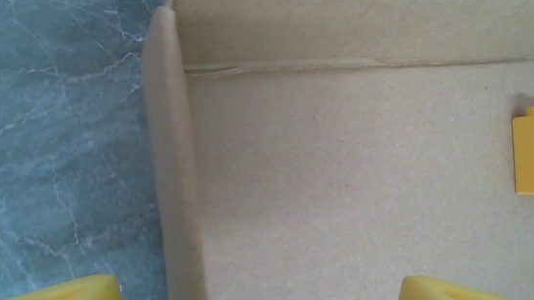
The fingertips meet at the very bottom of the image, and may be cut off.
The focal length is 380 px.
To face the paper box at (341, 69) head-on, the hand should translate 1.4 inches to the right and 1.3 inches up.
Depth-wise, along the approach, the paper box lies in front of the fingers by 3.7 inches.
